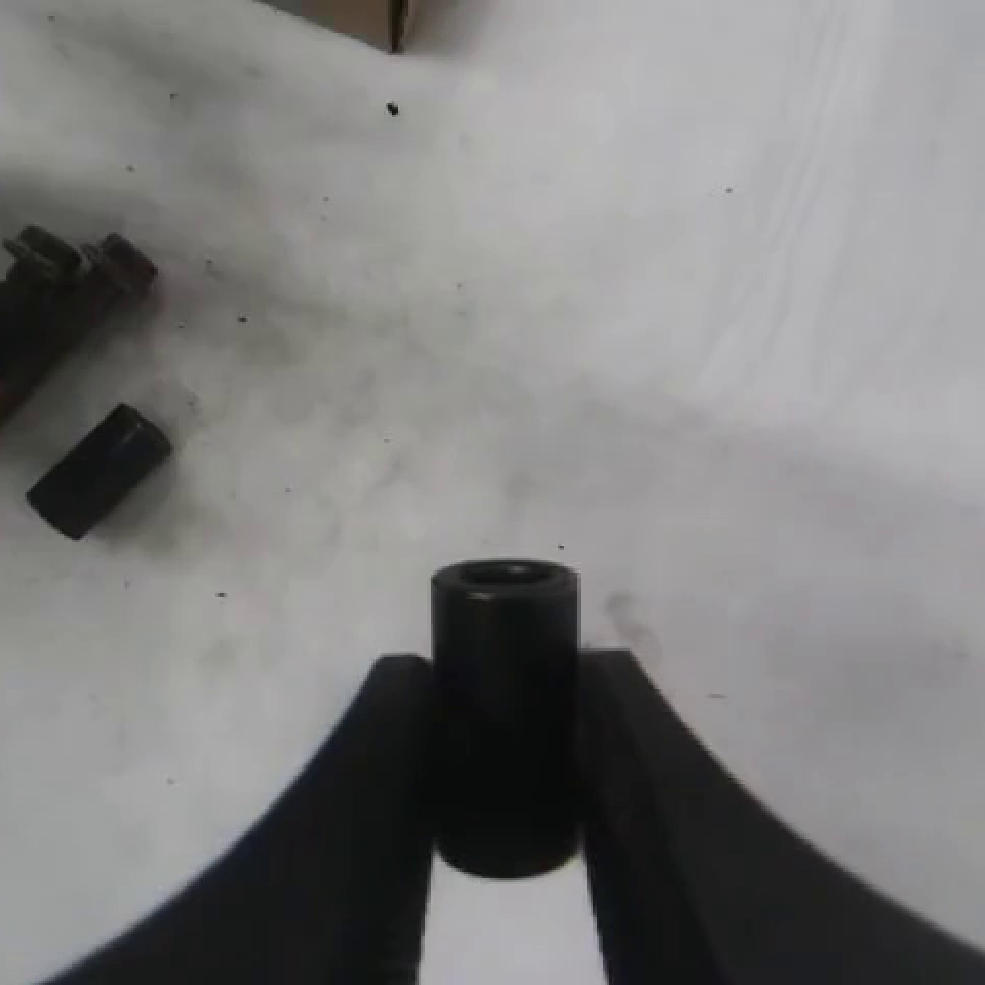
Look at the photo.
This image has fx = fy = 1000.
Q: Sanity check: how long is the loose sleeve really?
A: 3.5 cm.
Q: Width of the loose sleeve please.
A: 1.8 cm.
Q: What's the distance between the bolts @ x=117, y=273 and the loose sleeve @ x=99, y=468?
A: 5.1 cm.
